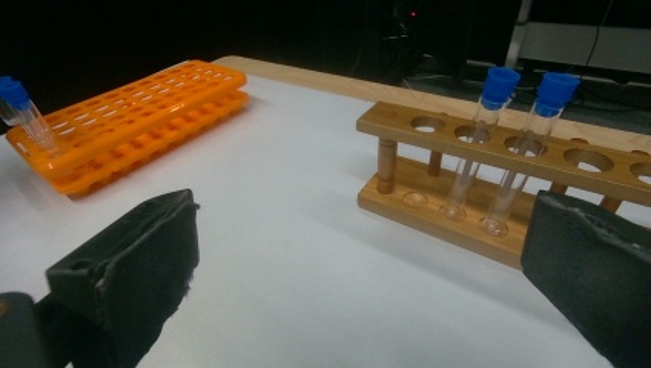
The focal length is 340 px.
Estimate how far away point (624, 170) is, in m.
0.17
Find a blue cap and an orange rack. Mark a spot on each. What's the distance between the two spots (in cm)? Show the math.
Blue cap: at (502, 78), depth ~ 17.9 cm
Orange rack: at (120, 128), depth ~ 34.3 cm
Difference in the image plane ~ 30.7 cm
Depth difference = 34.3 - 17.9 = 16.4 cm
Straight-line distance = sqrt(difference in the image plane**2 + depth difference**2) = sqrt(30.7**2 + 16.4**2) = 34.8 cm
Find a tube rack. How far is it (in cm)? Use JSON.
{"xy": [406, 190], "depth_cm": 27.8}
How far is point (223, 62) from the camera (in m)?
0.68
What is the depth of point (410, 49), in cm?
195.7
